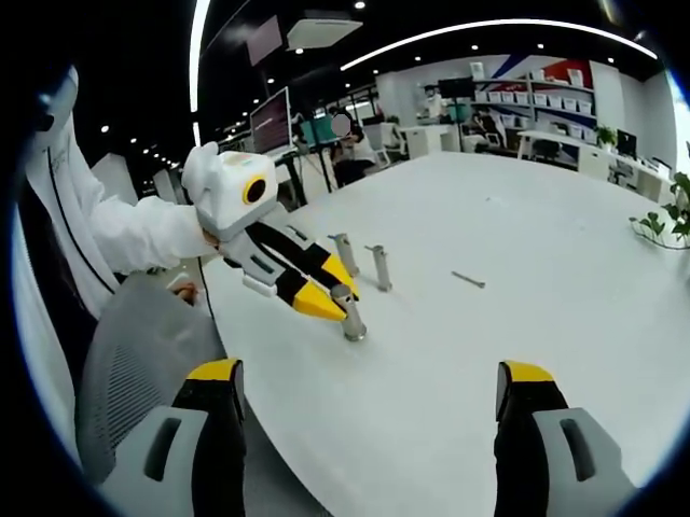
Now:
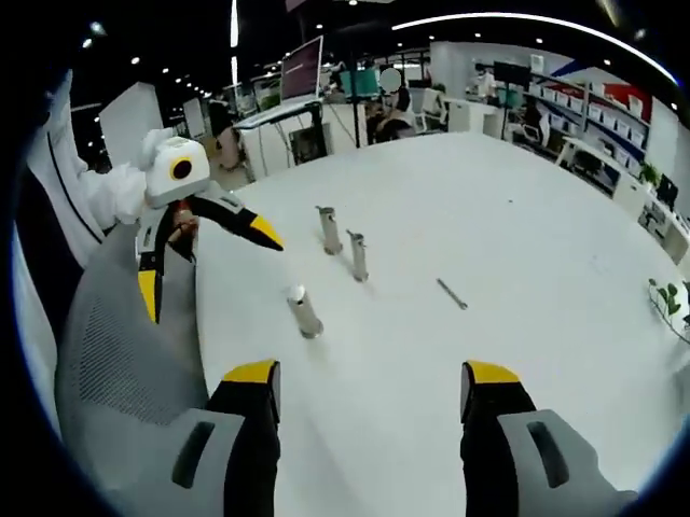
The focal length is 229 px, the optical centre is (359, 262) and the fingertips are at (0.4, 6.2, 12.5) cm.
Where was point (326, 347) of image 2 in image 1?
[372, 346]
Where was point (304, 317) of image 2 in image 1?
[349, 321]
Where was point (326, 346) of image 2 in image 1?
[372, 345]
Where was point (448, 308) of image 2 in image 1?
[469, 292]
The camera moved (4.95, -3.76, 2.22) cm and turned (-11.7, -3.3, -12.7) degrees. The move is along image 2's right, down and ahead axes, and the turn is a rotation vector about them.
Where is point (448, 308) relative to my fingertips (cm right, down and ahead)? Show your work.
In image 1: (469, 292)
Lens distortion: small
Corrected for the turn = (469, 292) rotated by (11.7, 3.3, 12.7) degrees = (479, 271)
Disparity in y = 271 - 308 = -37 px
Pixels from centre = 271 - 262 = 9 px
Depth = (focal length × move down - pixels from centre × move ahead) / disparity = (229 × (-3.76) - 9 × 2.22) / (-37) = (-861.04 - 19.98) / (-37) = -881.02 / (-37) = 23.8 cm
Right of the camera ≈ 10.0 cm
Down from the camera ≈ 5.0 cm
From the fingertips = (right, down, depth) - fingertips = (10.0, 5.0, 23.8) - (0.4, 6.2, 12.5) = (9.6, -1.2, 11.3) cm
Would the fingertips close on that exact spot? no
